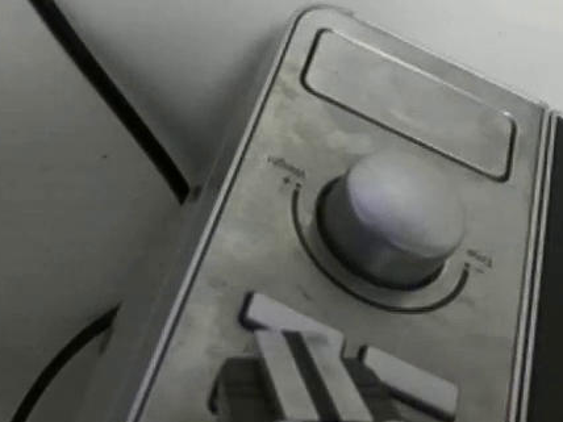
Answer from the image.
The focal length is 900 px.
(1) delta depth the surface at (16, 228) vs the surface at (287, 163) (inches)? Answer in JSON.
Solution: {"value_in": 7.0}
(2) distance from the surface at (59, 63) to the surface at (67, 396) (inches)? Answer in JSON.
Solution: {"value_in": 8.5}
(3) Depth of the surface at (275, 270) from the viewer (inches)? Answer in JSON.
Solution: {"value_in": 8.0}
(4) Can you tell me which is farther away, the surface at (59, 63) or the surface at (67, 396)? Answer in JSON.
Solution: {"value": "surface at (67, 396)"}
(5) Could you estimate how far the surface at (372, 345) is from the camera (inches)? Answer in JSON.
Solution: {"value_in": 7.9}
